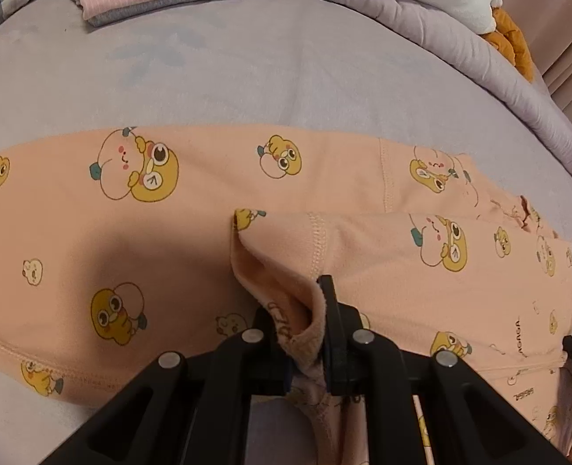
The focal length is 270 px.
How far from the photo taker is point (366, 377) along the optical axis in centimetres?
6.7

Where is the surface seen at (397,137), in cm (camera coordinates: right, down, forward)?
(8.4, -7.2, 18.3)

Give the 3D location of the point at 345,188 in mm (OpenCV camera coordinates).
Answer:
(32, -24, 142)

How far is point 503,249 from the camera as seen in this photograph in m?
0.161

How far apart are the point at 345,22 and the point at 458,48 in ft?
0.720

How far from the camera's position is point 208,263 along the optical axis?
10.7 cm

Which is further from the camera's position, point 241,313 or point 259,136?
point 259,136

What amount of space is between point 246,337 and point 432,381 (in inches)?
2.33

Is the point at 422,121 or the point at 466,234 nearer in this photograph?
the point at 466,234

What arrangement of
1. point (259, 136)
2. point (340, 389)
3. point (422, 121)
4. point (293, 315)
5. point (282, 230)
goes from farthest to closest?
point (422, 121) → point (259, 136) → point (282, 230) → point (293, 315) → point (340, 389)

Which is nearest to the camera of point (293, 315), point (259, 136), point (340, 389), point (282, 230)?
point (340, 389)

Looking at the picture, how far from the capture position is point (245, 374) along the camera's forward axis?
6.9 centimetres

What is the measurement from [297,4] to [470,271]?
373 mm

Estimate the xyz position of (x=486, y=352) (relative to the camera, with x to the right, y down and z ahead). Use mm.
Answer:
(116, 74, 115)

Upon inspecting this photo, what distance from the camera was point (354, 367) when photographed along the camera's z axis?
7.1 cm

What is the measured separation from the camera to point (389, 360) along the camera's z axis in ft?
0.220

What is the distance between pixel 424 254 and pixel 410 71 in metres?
0.253

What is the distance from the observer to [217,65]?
0.540ft

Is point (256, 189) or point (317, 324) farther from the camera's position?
point (256, 189)

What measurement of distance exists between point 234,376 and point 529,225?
293 mm

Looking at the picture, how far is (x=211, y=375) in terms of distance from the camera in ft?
0.212

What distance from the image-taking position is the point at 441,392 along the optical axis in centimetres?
5.4

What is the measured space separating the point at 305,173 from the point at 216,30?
17.5 cm
